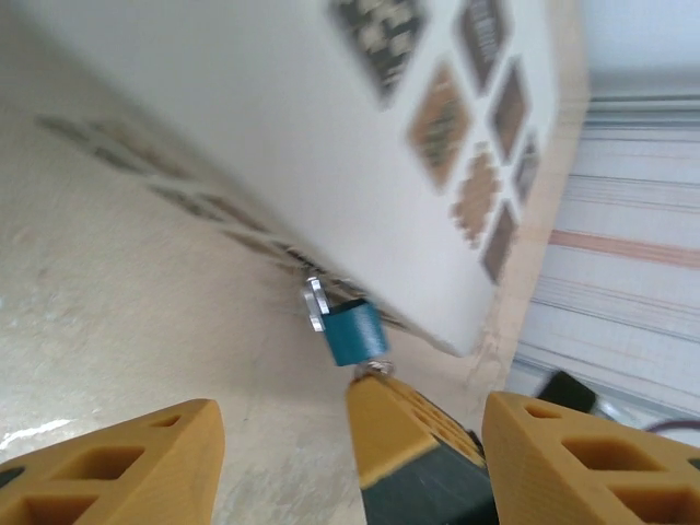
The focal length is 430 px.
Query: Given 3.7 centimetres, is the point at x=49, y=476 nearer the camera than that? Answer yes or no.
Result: No.
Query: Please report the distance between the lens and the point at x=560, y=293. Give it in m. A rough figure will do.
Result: It's about 0.71 metres away.
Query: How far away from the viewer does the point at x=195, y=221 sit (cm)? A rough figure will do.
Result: About 18 centimetres from the camera.
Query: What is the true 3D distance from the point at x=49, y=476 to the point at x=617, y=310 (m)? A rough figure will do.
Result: 0.76 metres or so.
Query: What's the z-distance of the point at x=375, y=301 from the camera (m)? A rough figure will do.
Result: It's about 0.17 metres away.
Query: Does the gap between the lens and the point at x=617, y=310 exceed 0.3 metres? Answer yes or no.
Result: Yes.
